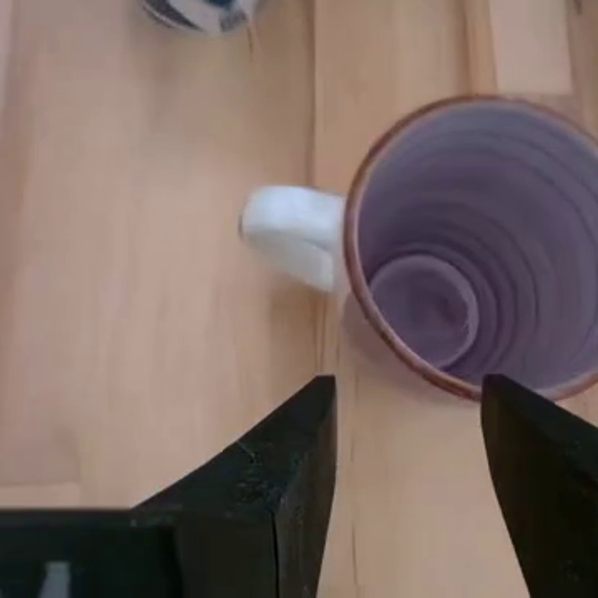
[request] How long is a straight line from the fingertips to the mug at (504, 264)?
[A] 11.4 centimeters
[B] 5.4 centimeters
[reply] [A]
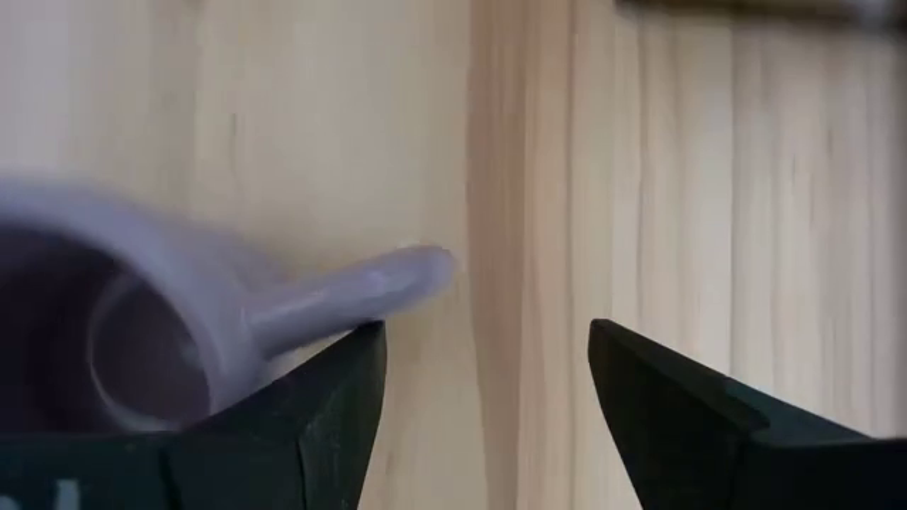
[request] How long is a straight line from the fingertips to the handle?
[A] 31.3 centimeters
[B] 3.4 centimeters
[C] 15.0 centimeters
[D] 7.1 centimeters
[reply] [B]
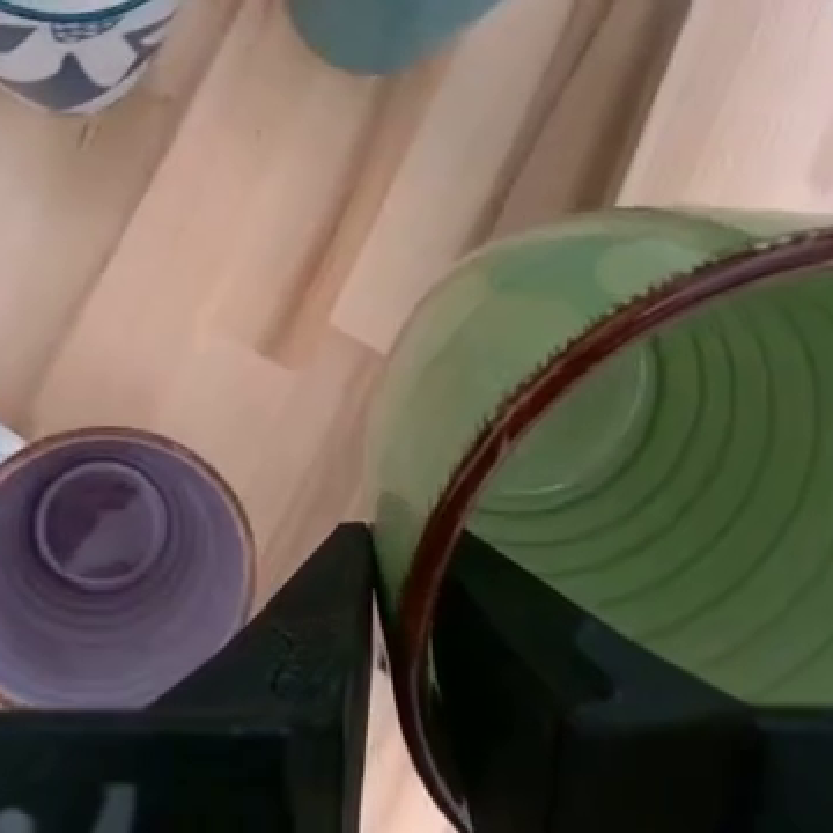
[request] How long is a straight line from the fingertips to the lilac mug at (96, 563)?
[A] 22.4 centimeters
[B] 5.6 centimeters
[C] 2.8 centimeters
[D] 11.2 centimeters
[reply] [A]
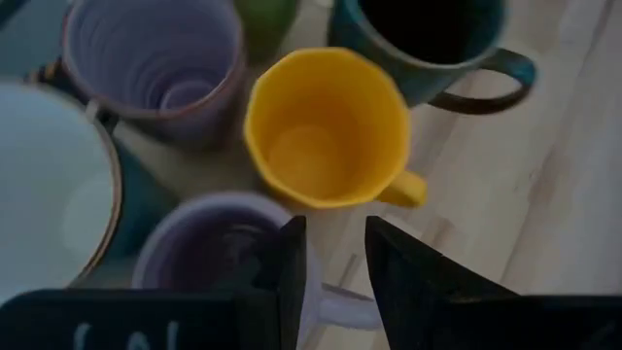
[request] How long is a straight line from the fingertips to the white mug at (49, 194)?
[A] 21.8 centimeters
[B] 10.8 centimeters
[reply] [B]
